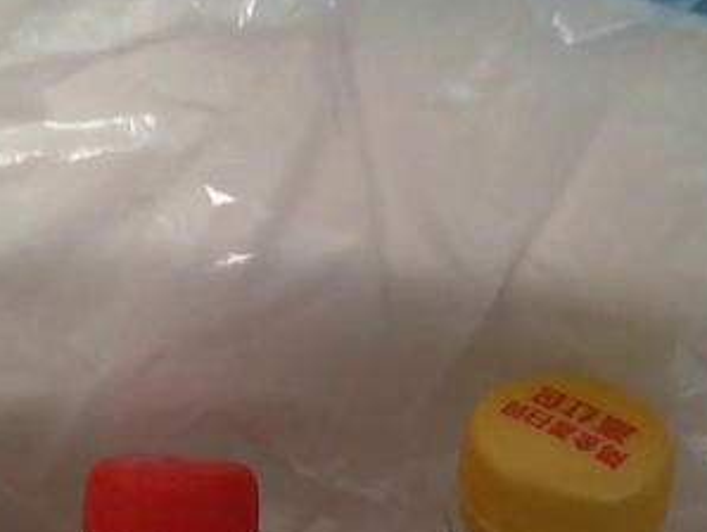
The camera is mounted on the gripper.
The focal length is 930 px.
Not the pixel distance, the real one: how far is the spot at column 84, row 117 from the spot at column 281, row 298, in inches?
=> I'd say 1.9 inches.
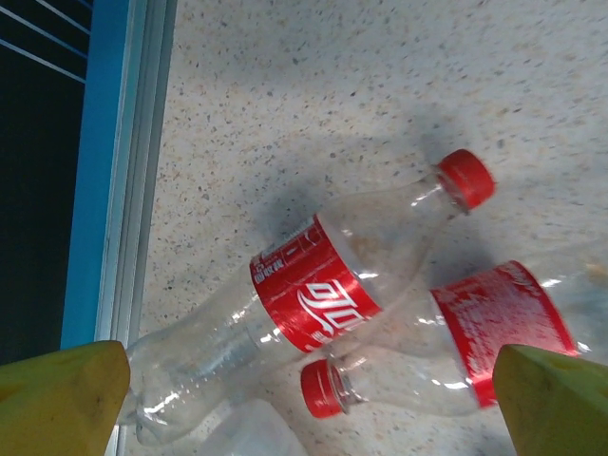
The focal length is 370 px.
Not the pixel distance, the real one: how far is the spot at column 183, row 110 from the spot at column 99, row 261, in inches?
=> I'd say 5.1 inches.
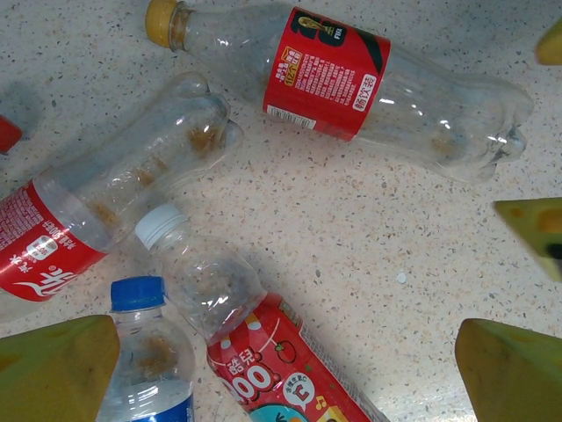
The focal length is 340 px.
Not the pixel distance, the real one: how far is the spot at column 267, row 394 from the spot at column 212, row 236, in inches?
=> I'd say 4.3 inches.
